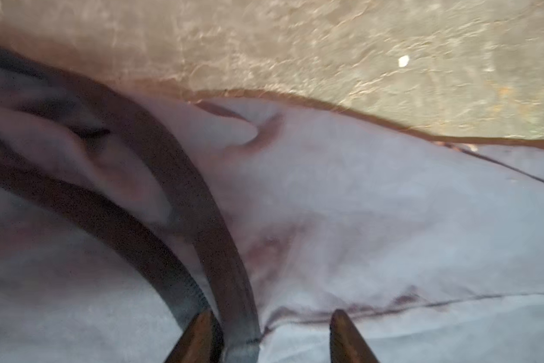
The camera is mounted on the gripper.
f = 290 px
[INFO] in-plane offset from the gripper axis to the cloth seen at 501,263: 167 millimetres to the right, then 66 millimetres down
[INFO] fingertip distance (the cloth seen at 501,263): 201 millimetres
